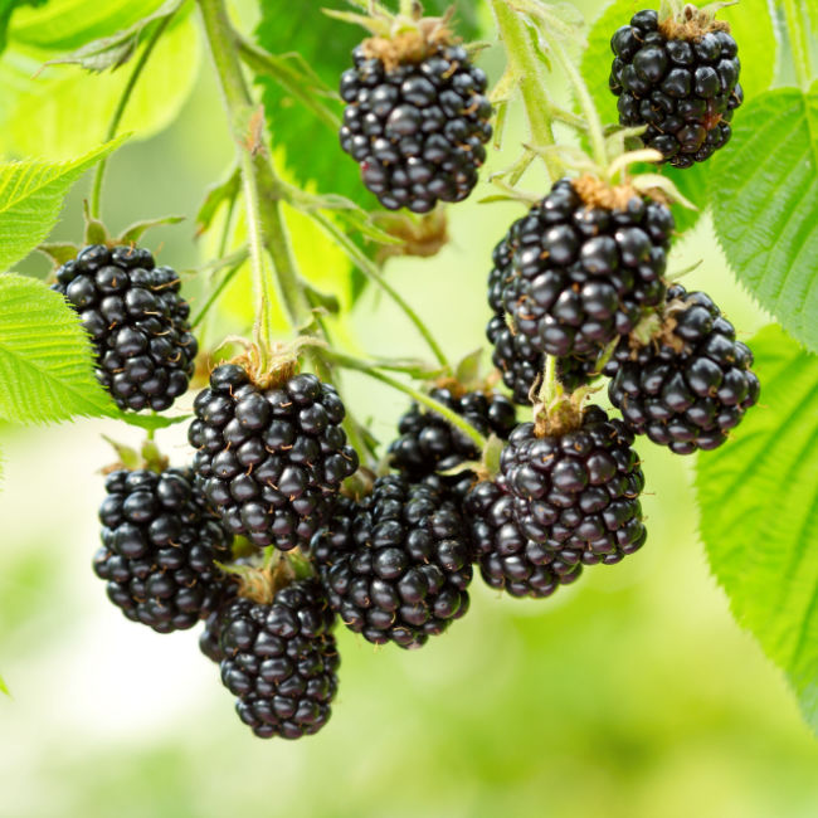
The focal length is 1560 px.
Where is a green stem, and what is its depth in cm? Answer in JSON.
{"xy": [121, 112], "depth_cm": 21.0}
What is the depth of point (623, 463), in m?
0.174
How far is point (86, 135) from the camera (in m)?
0.264
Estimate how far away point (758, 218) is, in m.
0.194
